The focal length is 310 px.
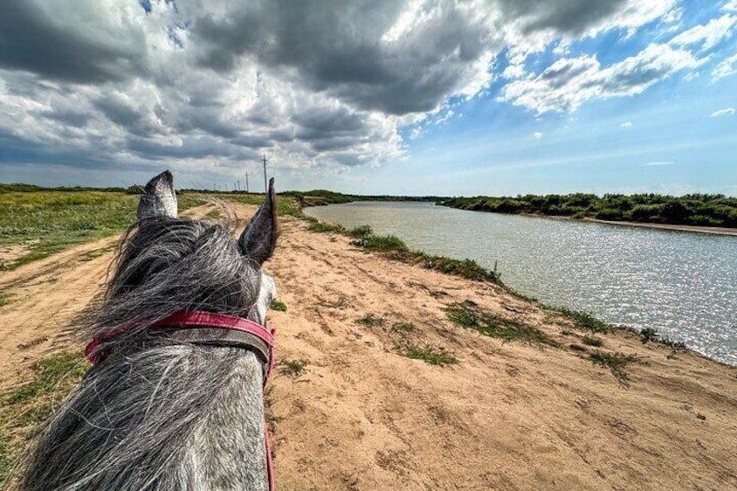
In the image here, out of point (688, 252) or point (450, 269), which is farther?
point (688, 252)

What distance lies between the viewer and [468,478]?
2.33m

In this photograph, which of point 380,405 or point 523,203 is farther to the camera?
point 523,203

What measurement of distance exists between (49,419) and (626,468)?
138 inches

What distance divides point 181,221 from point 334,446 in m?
2.23

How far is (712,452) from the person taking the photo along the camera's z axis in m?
2.56

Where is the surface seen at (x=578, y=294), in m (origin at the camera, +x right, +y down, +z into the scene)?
(4.64, 1.10, 6.86)

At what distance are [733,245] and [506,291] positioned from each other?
41.5 feet

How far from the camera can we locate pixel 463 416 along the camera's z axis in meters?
2.90

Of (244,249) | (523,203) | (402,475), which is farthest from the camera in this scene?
(523,203)

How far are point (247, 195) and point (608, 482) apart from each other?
248ft

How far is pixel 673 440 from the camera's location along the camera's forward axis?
267 cm

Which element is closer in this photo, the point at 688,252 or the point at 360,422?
the point at 360,422

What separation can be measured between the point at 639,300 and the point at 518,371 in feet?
15.6

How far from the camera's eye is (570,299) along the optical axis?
21.6 feet

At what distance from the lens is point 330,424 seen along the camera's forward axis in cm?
277

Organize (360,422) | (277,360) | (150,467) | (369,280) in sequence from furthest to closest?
1. (369,280)
2. (277,360)
3. (360,422)
4. (150,467)

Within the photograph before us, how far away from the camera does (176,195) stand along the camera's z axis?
1867mm

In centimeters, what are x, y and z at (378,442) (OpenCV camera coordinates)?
(8, 166, 261)

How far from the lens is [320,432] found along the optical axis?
2.68 m

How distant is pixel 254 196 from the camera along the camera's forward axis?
65.3 meters

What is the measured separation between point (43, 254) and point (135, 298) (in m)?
11.2

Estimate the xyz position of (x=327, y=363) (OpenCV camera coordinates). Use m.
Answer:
(-0.49, 1.42, 3.74)
